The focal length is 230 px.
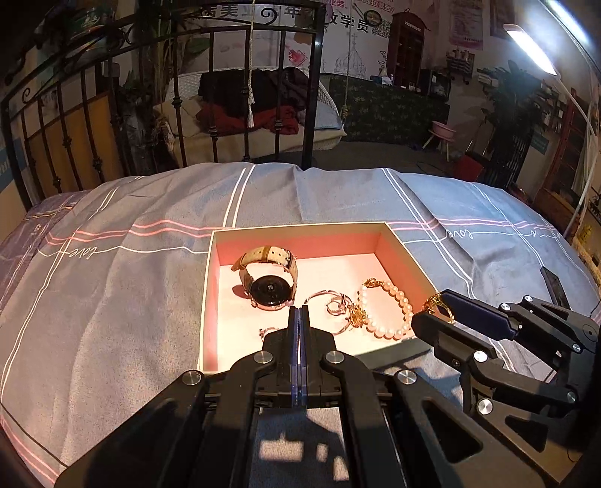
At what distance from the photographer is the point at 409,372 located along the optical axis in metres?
0.065

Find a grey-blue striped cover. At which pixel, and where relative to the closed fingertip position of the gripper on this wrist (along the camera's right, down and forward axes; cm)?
[113, 300], offset (-20.4, 1.8, 5.7)

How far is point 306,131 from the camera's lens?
761 millimetres

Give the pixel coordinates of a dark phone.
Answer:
(554,285)

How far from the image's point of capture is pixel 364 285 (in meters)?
0.238

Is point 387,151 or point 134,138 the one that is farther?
point 387,151

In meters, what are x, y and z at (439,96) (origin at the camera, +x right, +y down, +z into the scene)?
(1.874, -2.105, 2.134)

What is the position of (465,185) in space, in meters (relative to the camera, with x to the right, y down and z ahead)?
(0.448, -0.184, 0.488)

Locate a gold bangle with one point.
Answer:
[326,292]

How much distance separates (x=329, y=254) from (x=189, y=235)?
179 mm

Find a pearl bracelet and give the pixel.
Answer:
(391, 304)

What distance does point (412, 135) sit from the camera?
233.3 cm

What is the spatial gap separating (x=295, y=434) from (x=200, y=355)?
8.8 centimetres

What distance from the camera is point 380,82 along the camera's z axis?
1.934m

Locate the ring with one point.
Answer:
(438,301)

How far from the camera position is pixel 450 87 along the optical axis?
2045 mm

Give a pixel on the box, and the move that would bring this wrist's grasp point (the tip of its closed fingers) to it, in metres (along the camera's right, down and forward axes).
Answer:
(209, 300), offset (-0.071, 0.003, 0.039)

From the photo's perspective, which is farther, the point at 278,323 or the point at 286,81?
the point at 286,81

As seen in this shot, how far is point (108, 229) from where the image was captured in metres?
0.268

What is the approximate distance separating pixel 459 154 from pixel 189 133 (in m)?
3.067

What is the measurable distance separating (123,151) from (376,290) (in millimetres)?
848

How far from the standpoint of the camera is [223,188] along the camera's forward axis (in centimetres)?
34.5

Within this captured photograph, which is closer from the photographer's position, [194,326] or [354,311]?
[194,326]
